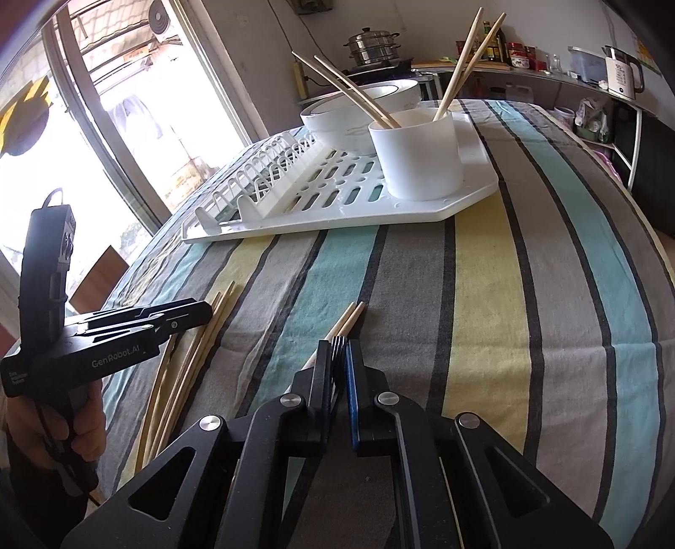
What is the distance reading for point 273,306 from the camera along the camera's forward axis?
0.180 meters

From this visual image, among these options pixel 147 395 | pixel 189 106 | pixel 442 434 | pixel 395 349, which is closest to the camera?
pixel 442 434

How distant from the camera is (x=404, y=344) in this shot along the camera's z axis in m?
0.131

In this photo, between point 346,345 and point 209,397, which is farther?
point 209,397

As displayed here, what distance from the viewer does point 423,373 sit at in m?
0.117

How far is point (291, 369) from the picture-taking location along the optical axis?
0.142 m

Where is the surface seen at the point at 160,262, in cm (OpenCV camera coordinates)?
(-26.1, -3.1, 32.2)

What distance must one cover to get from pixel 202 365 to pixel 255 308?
0.196 ft

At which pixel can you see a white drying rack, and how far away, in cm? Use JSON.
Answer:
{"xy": [455, 203], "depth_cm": 15.6}

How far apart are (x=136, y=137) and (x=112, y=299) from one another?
2346 millimetres

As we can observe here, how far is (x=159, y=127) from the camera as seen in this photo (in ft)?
5.632

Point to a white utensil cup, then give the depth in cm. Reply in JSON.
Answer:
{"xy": [417, 156], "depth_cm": 15.8}

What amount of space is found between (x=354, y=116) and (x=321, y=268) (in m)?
0.165

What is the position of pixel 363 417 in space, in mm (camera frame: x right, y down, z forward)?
(9, 41, 71)

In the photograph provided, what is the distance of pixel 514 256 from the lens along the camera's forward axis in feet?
0.456

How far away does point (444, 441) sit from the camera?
0.060 m

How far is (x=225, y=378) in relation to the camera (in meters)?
0.153

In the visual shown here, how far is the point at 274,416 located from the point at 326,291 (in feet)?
0.365

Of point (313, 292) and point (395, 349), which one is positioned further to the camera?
point (313, 292)
